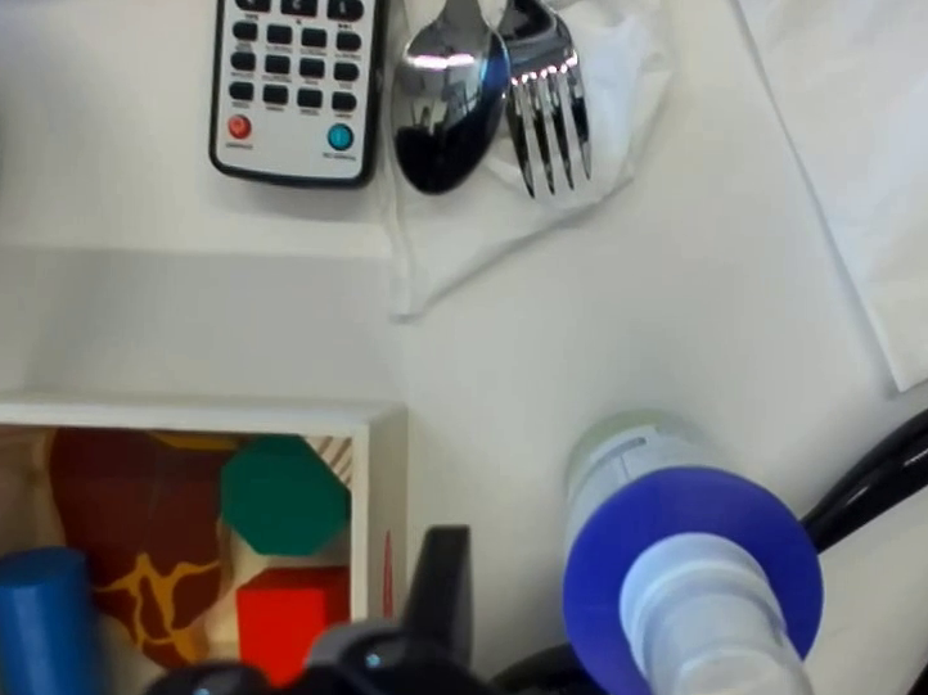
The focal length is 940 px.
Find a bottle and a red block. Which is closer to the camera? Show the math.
Bottle: pixel (689, 582), depth ≈ 15.8 cm
Red block: pixel (296, 598), depth ≈ 29.6 cm
Depths: 15.8 < 29.6
Closer: bottle
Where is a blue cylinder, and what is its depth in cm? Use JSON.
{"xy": [39, 595], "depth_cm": 29.3}
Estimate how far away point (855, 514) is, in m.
0.297
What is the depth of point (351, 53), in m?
0.286
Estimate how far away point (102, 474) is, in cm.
31.5
